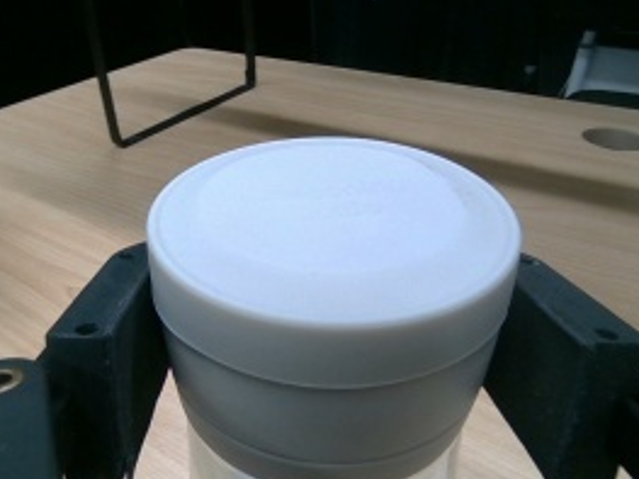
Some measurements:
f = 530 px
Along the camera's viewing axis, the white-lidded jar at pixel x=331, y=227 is 7.6 cm out.
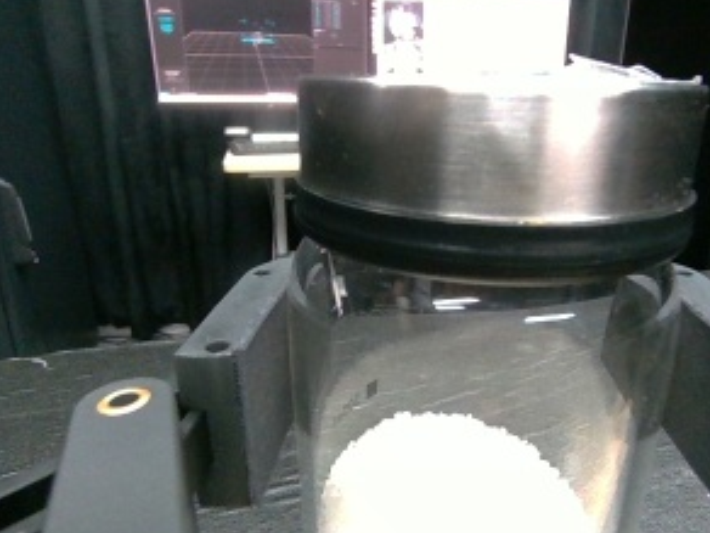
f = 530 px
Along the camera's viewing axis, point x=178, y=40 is 169.2 cm out.
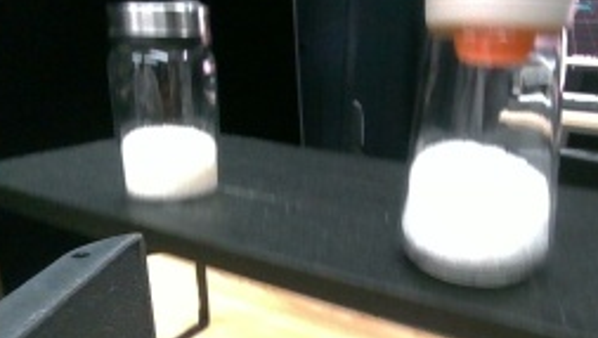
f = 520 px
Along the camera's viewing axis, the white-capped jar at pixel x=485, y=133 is 19.6 cm out.
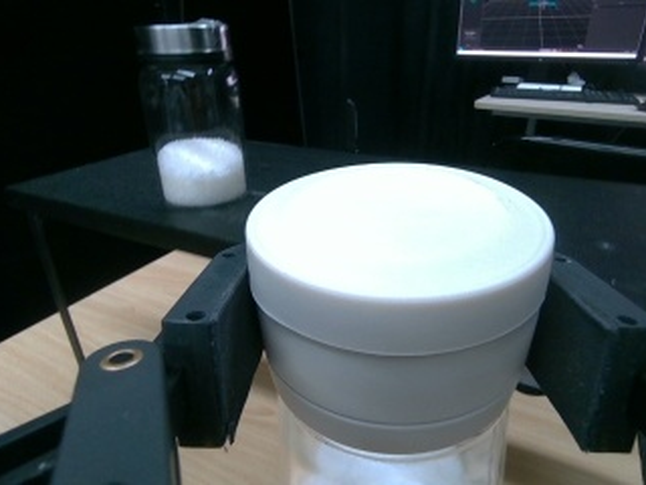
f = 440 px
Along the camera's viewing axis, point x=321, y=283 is 6.6 cm out.
